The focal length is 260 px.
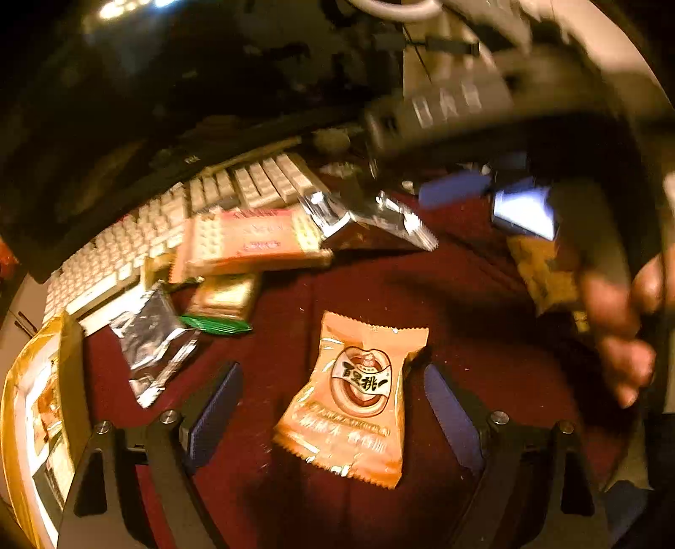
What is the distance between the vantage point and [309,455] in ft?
0.37

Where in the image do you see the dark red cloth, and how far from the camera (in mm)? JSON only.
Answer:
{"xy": [485, 321], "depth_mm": 152}

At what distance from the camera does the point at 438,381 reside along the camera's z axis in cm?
9.3

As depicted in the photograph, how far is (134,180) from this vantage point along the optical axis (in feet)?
0.84

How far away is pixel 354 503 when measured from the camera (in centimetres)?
9.5

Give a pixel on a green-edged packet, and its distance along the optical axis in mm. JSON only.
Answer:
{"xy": [224, 300], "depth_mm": 175}

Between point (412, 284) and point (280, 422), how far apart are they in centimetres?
12.8

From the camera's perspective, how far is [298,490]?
10.3 centimetres

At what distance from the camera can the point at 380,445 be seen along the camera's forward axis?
0.10 meters

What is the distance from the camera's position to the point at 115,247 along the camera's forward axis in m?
0.24

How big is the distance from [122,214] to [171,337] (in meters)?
0.27

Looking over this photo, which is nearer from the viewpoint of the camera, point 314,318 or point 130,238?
point 314,318

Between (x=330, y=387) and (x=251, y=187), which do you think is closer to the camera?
(x=330, y=387)

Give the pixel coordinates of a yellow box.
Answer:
[70,359]

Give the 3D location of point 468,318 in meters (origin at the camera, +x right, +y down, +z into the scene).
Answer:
(0.090, 0.019, 0.156)

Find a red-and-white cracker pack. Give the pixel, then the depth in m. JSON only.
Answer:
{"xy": [253, 245], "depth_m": 0.178}

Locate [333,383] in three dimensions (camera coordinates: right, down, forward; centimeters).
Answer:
(0.0, 4.9, 13.1)

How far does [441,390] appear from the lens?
0.293 feet

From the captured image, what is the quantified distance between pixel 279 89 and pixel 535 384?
42.6cm

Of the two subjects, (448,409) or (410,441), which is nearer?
(448,409)

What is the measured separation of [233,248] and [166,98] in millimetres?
256

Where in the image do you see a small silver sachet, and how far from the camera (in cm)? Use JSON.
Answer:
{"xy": [152, 342], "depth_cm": 15.1}

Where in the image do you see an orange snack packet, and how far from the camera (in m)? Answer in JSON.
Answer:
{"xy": [359, 397], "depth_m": 0.125}
